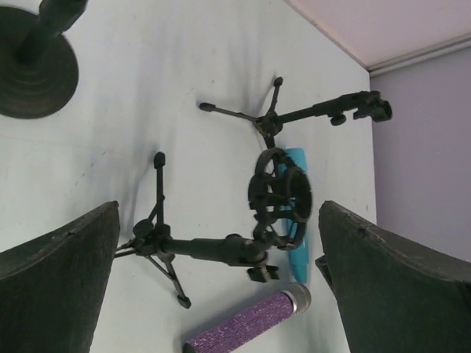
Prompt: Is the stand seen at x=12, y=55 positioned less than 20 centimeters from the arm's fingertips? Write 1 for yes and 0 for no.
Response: 0

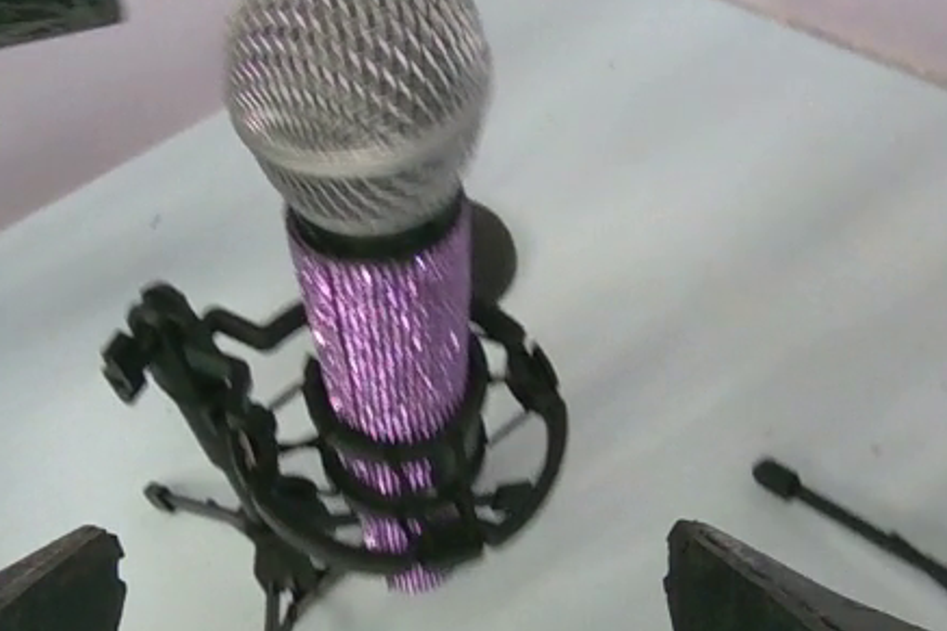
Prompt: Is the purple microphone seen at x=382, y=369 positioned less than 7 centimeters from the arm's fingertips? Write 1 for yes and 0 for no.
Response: 0

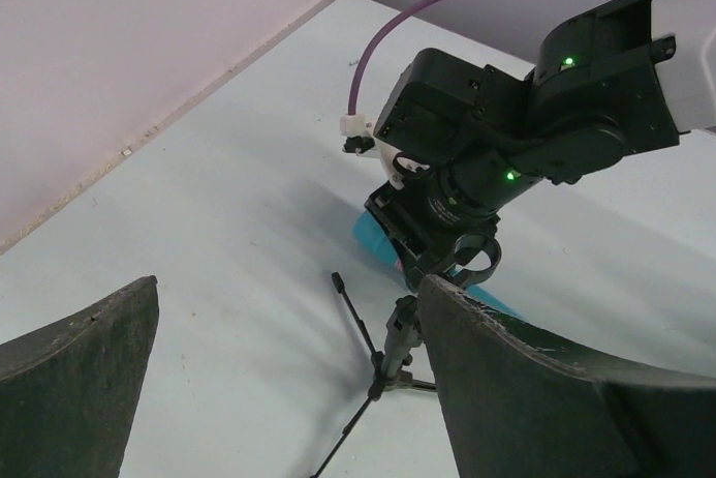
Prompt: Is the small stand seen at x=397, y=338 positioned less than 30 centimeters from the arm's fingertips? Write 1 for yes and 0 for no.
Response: 1

